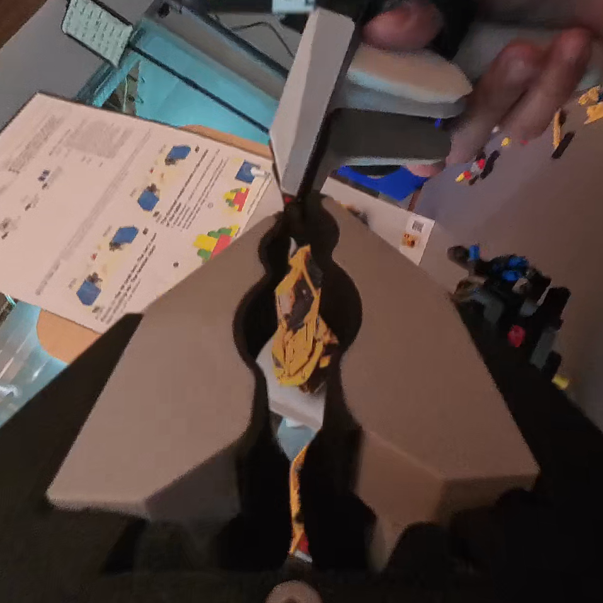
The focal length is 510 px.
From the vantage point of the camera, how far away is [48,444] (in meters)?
0.073

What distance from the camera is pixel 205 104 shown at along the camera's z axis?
453.8 cm

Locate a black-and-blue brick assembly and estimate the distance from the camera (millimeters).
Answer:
[512,297], 252 millimeters

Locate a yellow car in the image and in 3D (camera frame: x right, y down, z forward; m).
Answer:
(300, 310), at (0.000, 0.004, 0.525)

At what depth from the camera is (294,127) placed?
0.492ft

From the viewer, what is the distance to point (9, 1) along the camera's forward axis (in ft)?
12.711

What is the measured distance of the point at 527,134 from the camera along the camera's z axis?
21.3 centimetres

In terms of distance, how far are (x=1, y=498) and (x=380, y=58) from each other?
158 mm

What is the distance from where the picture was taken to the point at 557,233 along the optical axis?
0.362 metres

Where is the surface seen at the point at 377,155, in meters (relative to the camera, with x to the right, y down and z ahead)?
(0.028, -0.055, 0.181)

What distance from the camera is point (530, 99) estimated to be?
0.658ft

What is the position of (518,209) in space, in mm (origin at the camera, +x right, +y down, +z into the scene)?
(186, -83, 427)

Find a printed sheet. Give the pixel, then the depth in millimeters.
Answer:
[93,206], 619 millimeters

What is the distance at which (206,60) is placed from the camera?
4.586 metres
